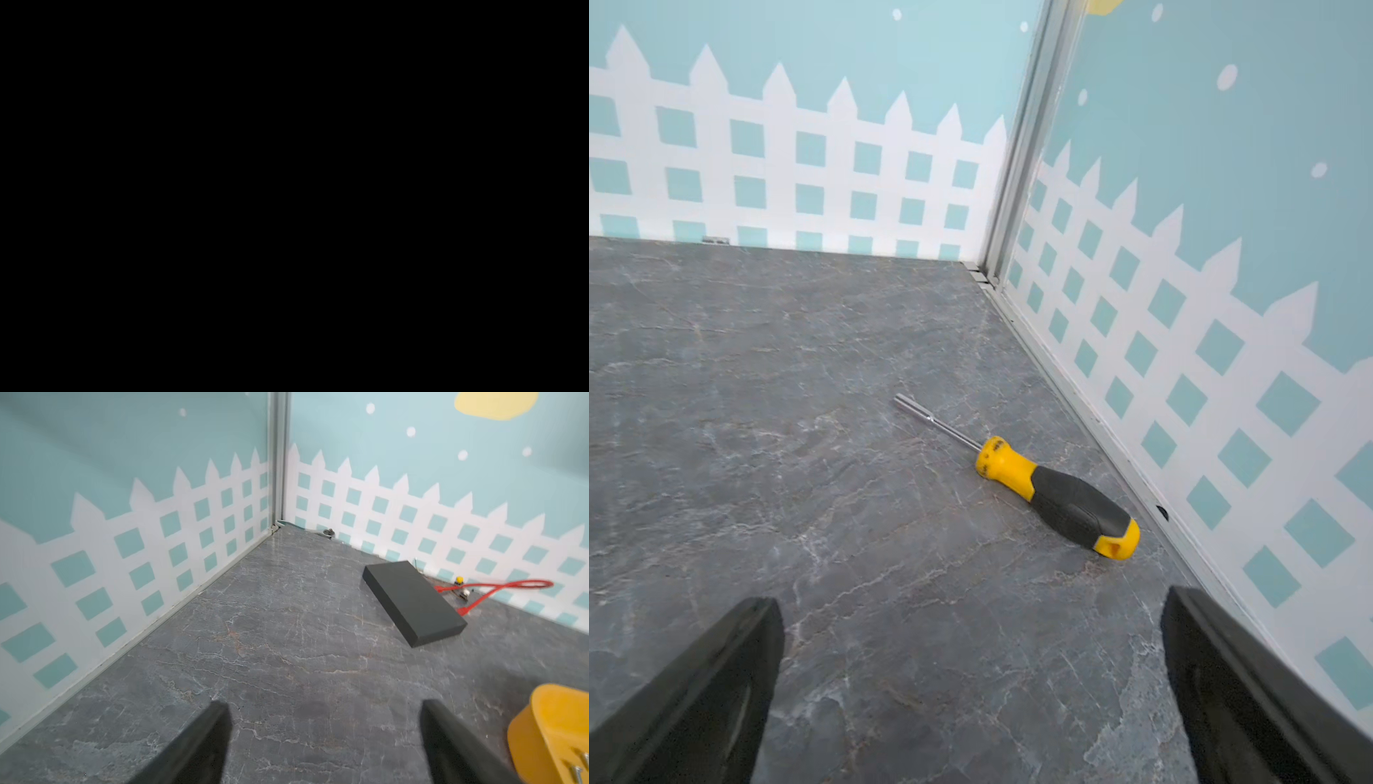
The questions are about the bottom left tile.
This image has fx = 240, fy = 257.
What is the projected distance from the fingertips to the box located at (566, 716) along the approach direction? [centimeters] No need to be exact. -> 11 centimeters
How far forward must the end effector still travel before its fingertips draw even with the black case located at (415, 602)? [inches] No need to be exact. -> 10 inches
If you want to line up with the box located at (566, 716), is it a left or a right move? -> right
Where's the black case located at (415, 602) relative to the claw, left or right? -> right
